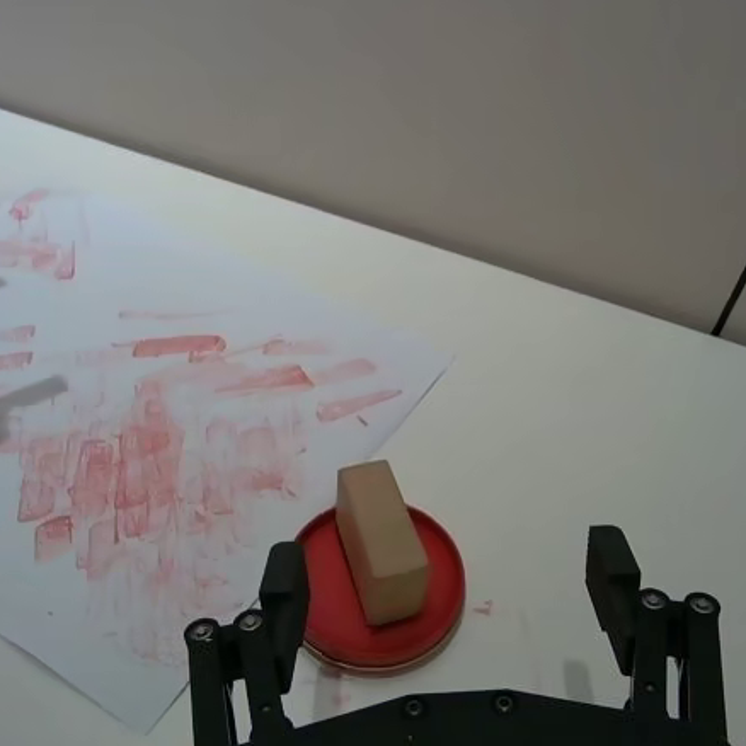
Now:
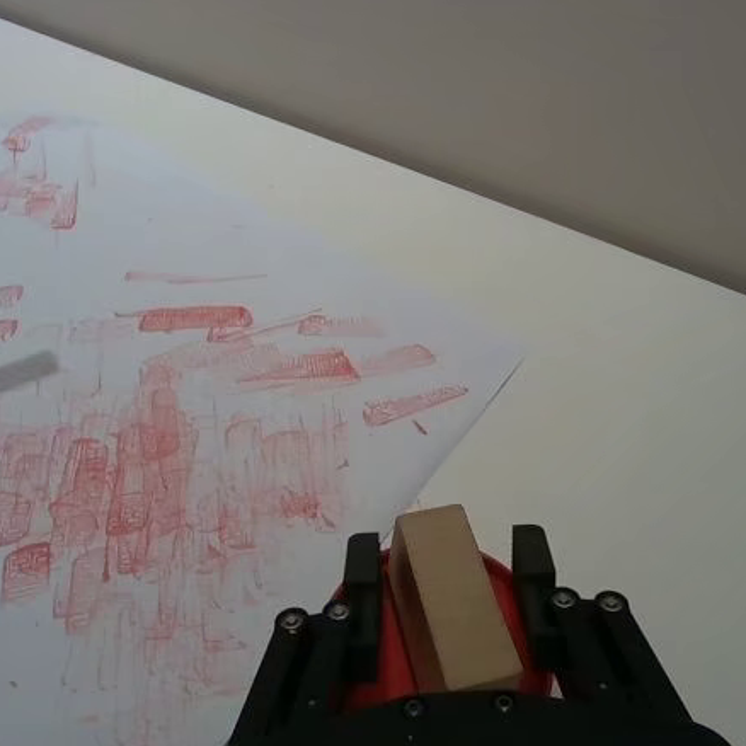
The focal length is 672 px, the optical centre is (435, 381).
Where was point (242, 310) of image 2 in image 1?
[217, 338]
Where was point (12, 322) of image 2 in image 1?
[28, 354]
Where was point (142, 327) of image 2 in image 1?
[135, 354]
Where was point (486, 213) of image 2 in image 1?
[418, 254]
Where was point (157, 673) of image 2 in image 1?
[160, 603]
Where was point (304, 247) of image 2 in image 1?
[265, 287]
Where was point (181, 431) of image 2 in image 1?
[170, 431]
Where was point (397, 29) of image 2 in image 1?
[337, 109]
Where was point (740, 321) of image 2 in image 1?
[628, 331]
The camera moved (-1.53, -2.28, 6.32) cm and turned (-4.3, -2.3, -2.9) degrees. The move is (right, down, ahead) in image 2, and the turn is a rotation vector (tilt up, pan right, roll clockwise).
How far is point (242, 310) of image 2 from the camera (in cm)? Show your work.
Same point in image 1: (217, 338)
Lens distortion: small
Corrected for the turn = (217, 338) rotated by (4.3, 2.3, 2.9) degrees = (248, 278)
Disparity in y = 278 - 310 = -32 px
Pixels from centre = 278 - 381 = -103 px
Depth = (focal length * move down - pixels from centre * move ahead) / disparity = (672 * (-2.28) - (-103) * 6.32) / (-32) = (-1532.16 - (-650.96)) / (-32) = -881.2 / (-32) = 27.5 cm
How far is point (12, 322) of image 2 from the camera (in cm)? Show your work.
Same point in image 1: (28, 354)
Lens distortion: small
Corrected for the turn = (28, 354) rotated by (4.3, 2.3, 2.9) degrees = (64, 285)
Disparity in x = 64 - 12 = 52 px
Pixels from centre = 64 - 435 = -371 px
Depth = (focal length * move right - pixels from centre * move ahead) / disparity = (672 * (-1.53) - (-371) * 6.32) / 52 = (-1028.16 - (-2344.72)) / 52 = 1316.56 / 52 = 25.3 cm
